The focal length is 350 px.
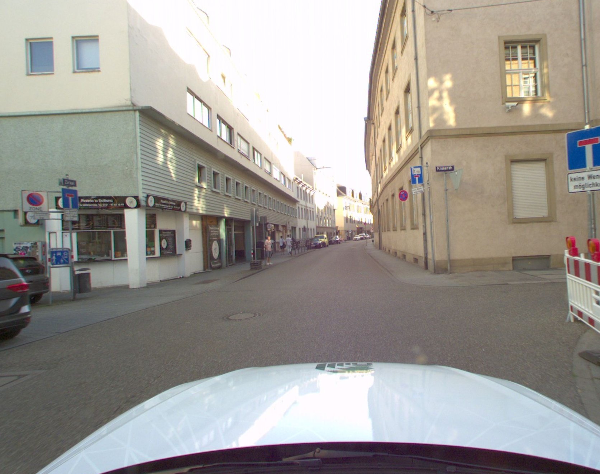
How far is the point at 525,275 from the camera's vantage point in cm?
999

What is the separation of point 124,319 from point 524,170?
12.8 m

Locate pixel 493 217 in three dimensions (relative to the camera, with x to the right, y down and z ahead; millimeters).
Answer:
(6819, -685, 11521)

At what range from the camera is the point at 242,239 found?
3221 cm

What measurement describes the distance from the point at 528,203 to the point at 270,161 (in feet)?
86.3

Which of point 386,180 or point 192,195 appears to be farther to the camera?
point 386,180

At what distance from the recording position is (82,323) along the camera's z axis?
7.72 metres

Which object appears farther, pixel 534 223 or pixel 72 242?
pixel 72 242

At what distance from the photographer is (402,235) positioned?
18.3 meters

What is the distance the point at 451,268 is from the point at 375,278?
2719 mm

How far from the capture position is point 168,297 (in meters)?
10.7

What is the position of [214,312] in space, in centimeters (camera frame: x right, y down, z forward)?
(-167, 150, 724)

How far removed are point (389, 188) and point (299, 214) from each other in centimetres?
2966

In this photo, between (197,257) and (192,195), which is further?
(197,257)

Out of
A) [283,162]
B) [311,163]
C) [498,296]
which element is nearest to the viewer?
[498,296]

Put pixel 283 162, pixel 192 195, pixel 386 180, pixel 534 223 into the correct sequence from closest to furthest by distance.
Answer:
pixel 534 223, pixel 192 195, pixel 386 180, pixel 283 162

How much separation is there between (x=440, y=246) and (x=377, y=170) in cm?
2259

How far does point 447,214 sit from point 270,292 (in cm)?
672

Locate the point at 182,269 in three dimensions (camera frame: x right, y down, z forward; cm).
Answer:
(-525, 146, 1657)

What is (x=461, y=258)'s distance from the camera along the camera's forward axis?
11637 millimetres

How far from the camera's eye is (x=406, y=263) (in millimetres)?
15443

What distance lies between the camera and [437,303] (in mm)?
6706

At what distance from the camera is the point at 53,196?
35.5 ft
